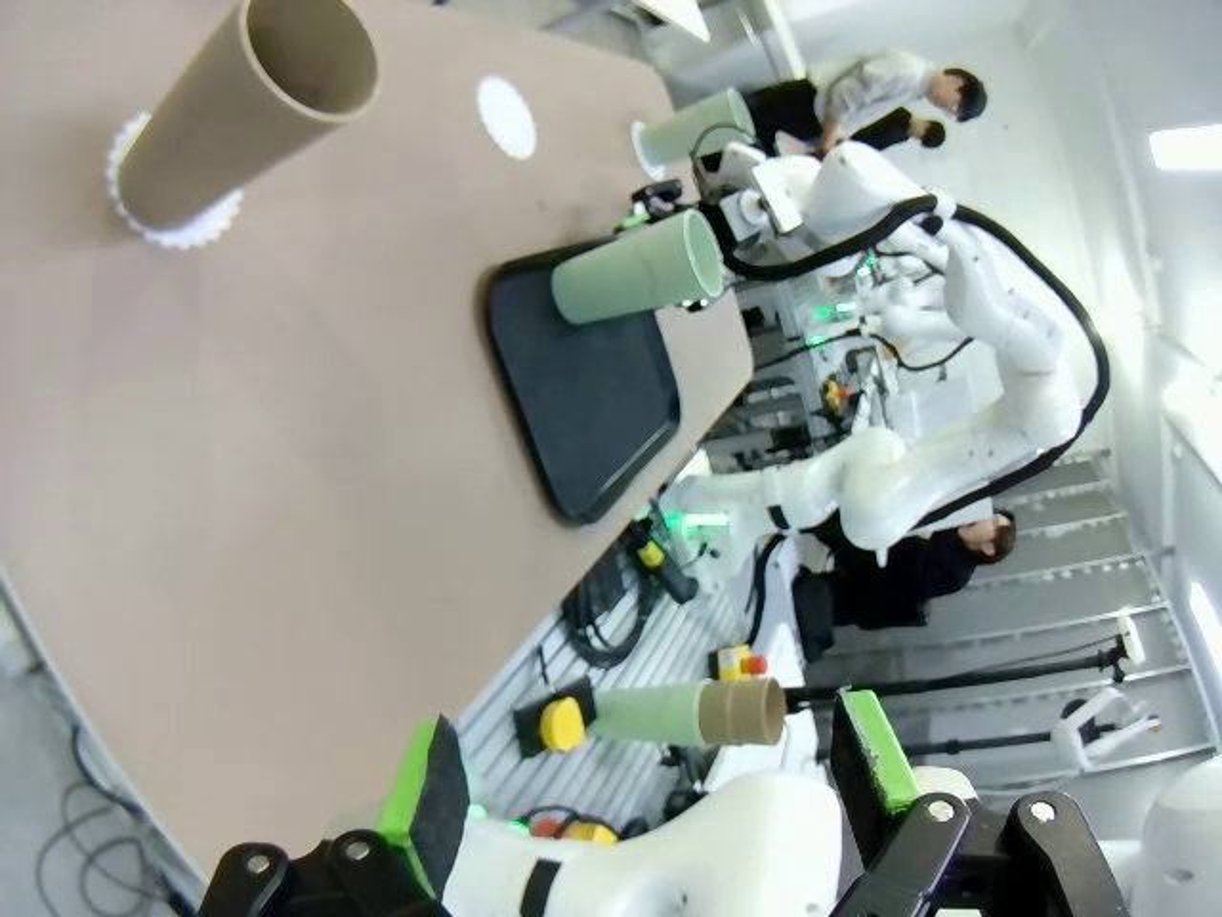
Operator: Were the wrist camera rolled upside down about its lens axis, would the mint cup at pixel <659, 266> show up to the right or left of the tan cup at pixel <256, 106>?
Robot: left
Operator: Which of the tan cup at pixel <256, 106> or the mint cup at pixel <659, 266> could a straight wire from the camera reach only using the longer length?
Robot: the mint cup
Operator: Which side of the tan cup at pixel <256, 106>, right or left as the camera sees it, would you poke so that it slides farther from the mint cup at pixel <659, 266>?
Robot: right
